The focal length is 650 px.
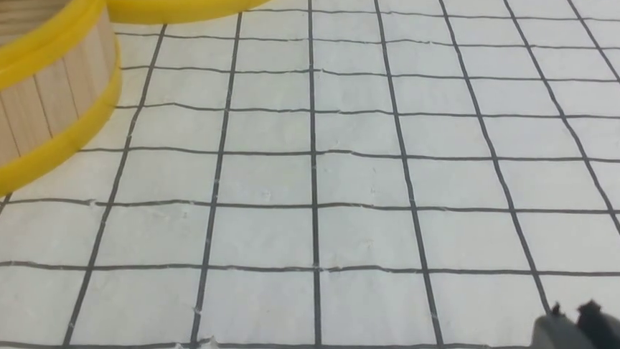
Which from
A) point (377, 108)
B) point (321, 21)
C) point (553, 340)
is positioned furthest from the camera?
point (321, 21)

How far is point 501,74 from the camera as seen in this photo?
415 millimetres

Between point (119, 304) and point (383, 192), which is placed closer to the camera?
point (119, 304)

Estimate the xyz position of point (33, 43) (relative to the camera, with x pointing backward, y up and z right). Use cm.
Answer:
(-29.8, 5.8, -12.3)

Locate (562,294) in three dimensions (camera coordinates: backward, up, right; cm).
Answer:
(-27.9, -5.2, 10.9)

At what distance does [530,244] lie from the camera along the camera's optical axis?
0.301 m

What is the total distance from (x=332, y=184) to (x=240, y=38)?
0.513 feet

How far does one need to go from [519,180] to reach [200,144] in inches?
6.65

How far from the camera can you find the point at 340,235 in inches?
11.88

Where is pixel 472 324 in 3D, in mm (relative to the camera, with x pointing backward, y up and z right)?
(-265, -62, 67)

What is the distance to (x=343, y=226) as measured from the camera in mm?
307

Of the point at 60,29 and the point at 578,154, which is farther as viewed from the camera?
the point at 578,154

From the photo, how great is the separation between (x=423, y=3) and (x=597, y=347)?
0.420 metres

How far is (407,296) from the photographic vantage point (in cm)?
27.5

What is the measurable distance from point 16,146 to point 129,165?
53mm

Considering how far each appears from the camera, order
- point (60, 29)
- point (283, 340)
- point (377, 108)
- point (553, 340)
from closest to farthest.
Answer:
1. point (553, 340)
2. point (283, 340)
3. point (60, 29)
4. point (377, 108)

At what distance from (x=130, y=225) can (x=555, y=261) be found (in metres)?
0.196

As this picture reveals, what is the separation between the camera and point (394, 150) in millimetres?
352

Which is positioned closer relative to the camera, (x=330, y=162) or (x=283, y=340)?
(x=283, y=340)

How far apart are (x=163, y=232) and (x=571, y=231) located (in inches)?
7.56

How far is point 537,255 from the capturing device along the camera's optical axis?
0.971 ft

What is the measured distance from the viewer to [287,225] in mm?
306

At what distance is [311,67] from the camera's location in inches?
16.28
